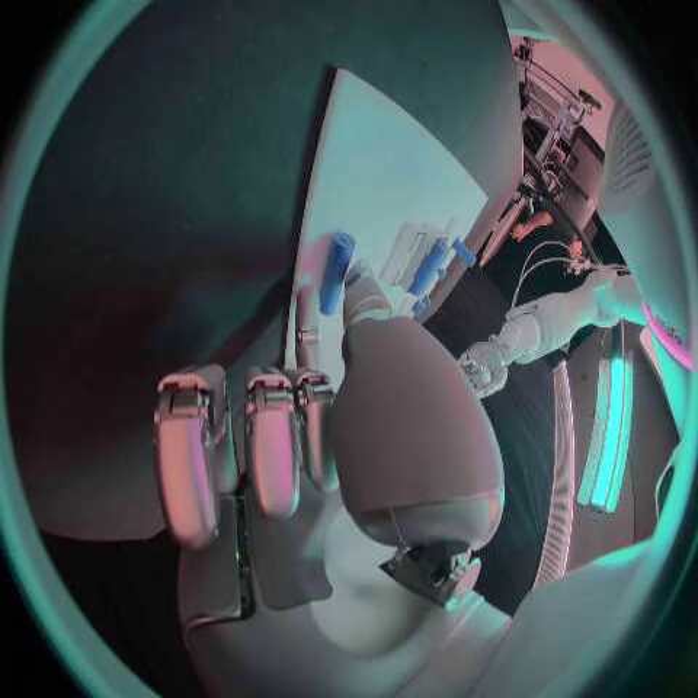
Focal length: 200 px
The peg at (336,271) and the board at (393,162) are seventy-two millimetres apart.
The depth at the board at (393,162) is one hundred five millimetres.
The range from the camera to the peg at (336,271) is one hundred nineteen millimetres.
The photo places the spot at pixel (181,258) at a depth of sixty-three millimetres.
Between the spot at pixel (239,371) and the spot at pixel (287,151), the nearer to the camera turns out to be the spot at pixel (287,151).
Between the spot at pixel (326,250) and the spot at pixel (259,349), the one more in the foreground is the spot at pixel (326,250).
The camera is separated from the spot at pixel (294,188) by eighty-one millimetres.
